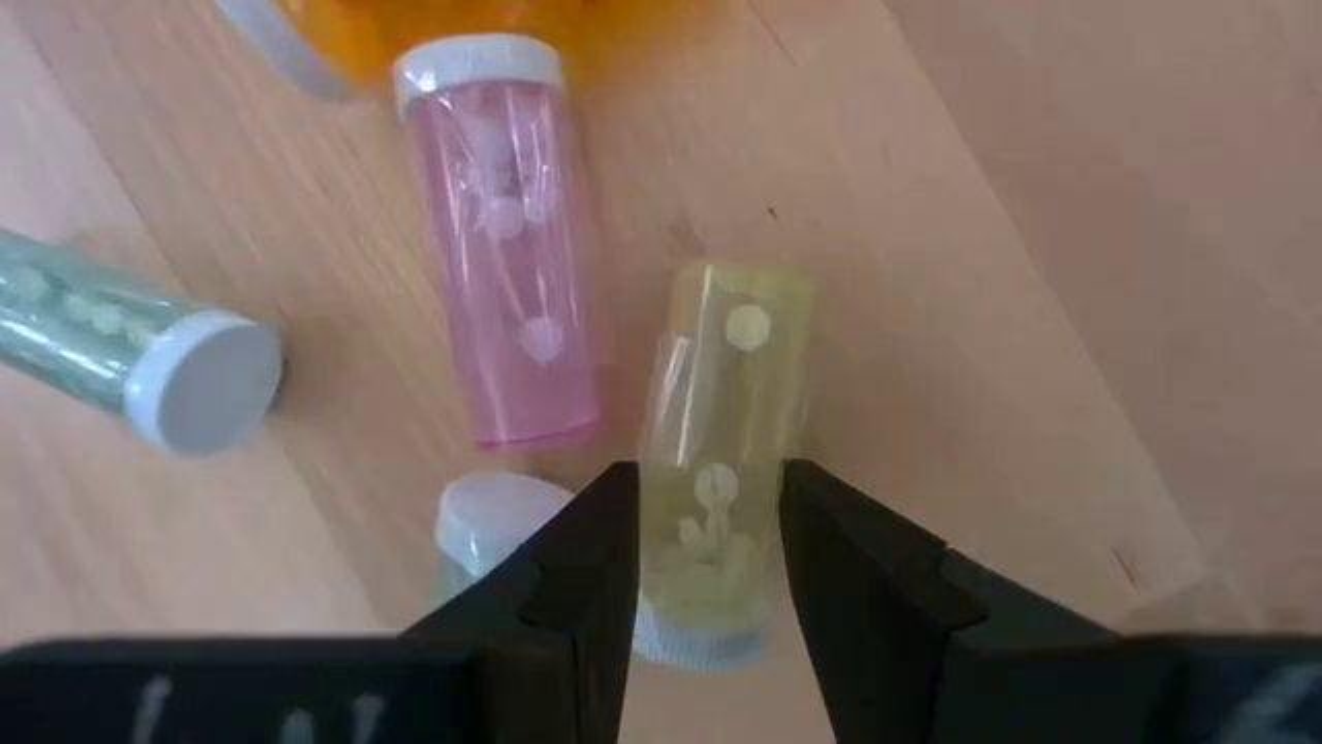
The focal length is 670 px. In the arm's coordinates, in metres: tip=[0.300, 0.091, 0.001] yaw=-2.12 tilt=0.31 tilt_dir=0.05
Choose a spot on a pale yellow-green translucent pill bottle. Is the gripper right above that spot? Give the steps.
Pale yellow-green translucent pill bottle: at (711, 466)
Where the gripper would land: (724, 487)
Gap right in the picture: about -0.002 m
Gap up in the picture: about 0.003 m
Picture right, in the arm's axes = (cos(yaw), sin(yaw)) = (cos(-2.12), sin(-2.12)) = (-0.522, -0.853)
Picture up, in the arm's axes = (-sin(yaw), cos(yaw)) = (0.853, -0.522)
Move = gap right * picture right + gap up * picture up = -0.002 * (-0.522, -0.853) + 0.003 * (0.853, -0.522) = (0.004, 0.000) m
New position = tip + move = (0.300, 0.091) + (0.004, 0.000) = (0.304, 0.091) m
Length of the move = sqrt(0.004^2 + 0.000^2) = 0.004 m
Lined up (within 0.02 m)? 0.004 < 0.02, so yes
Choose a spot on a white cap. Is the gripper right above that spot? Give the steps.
White cap: at (482, 67)
Where the gripper would land: (724, 487)
Gap right in the picture: about -0.036 m
Gap up in the picture: about 0.064 m
Picture right, in the arm's axes = (cos(yaw), sin(yaw)) = (cos(-2.12), sin(-2.12)) = (-0.522, -0.853)
Picture up, in the arm's axes = (-sin(yaw), cos(yaw)) = (0.853, -0.522)
Move = gap right * picture right + gap up * picture up = -0.036 * (-0.522, -0.853) + 0.064 * (0.853, -0.522) = (0.073, -0.003) m
New position = tip + move = (0.300, 0.091) + (0.073, -0.003) = (0.373, 0.088) m
Length of the move = sqrt(0.073^2 + (-0.003)^2) = 0.073 m
Lined up (within 0.02 m)? 0.073 >= 0.02, so no
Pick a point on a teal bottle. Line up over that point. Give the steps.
Teal bottle: at (124, 339)
Where the gripper would land: (724, 487)
Gap right in the picture: about -0.099 m
Gap up in the picture: about 0.024 m
Picture right, in the arm's axes = (cos(yaw), sin(yaw)) = (cos(-2.12), sin(-2.12)) = (-0.522, -0.853)
Picture up, in the arm's axes = (-sin(yaw), cos(yaw)) = (0.853, -0.522)
Move = gap right * picture right + gap up * picture up = -0.099 * (-0.522, -0.853) + 0.024 * (0.853, -0.522) = (0.072, 0.072) m
New position = tip + move = (0.300, 0.091) + (0.072, 0.072) = (0.372, 0.163) m
Length of the move = sqrt(0.072^2 + 0.072^2) = 0.102 m
Already lined up (within 0.02 m)? 0.102 >= 0.02, so no
